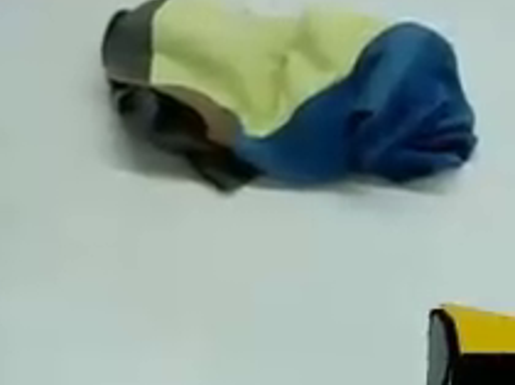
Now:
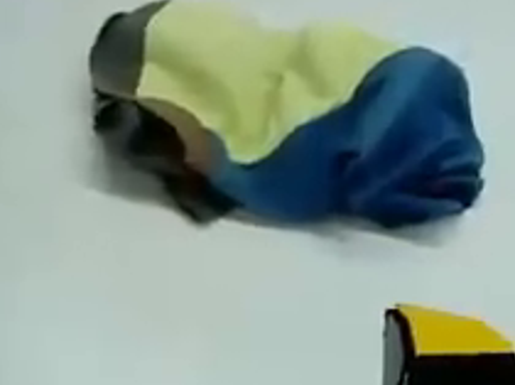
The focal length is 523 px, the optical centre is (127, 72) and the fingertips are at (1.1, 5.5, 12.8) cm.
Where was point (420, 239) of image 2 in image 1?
[426, 189]
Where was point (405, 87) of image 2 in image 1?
[401, 58]
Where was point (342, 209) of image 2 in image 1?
[355, 167]
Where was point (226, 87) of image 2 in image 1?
[235, 69]
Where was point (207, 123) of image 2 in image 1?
[222, 103]
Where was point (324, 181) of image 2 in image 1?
[338, 142]
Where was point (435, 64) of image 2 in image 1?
[426, 38]
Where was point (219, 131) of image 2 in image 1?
[234, 109]
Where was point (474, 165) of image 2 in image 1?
[467, 124]
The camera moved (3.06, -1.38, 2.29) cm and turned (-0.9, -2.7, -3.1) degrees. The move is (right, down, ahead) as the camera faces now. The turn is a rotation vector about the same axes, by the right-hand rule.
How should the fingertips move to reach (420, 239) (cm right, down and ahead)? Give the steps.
Same point in image 1: (426, 189)
Lens distortion: too large to triangulate
Depth by eye ≈ 24.4 cm
Right of the camera ≈ 16.1 cm
Down from the camera ≈ 9.2 cm
Offset = (right, down, depth) − fingertips = (16.1, 9.2, 24.4) − (1.1, 5.5, 12.8) = (15.0, 3.7, 11.6) cm
Between the fingers? no
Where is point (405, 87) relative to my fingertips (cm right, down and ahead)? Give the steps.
Same point in image 1: (401, 58)
Lens distortion: too large to triangulate
Depth by eye ≈ 26.7 cm
Right of the camera ≈ 15.8 cm
Down from the camera ≈ 0.8 cm
Offset = (right, down, depth) − fingertips = (15.8, 0.8, 26.7) − (1.1, 5.5, 12.8) = (14.7, -4.7, 13.9) cm
Between the fingers? no
